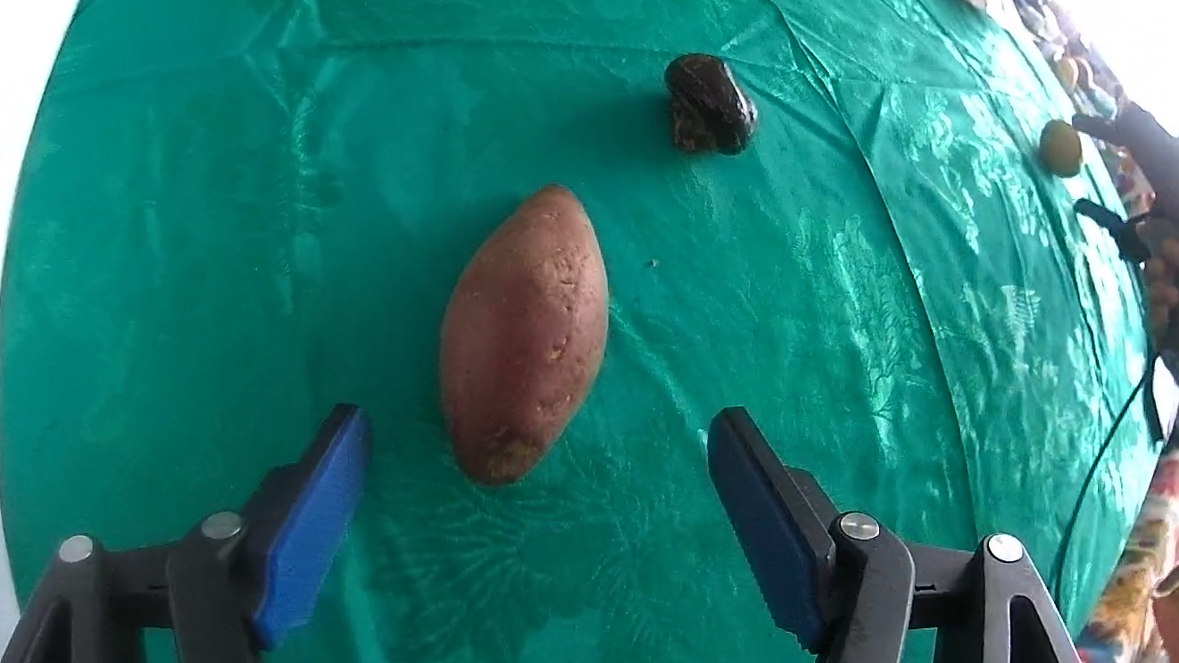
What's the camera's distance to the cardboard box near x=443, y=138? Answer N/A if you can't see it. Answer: N/A
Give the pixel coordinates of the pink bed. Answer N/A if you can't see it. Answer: N/A
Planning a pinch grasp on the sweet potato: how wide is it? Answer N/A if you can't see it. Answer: About 0.038 m.
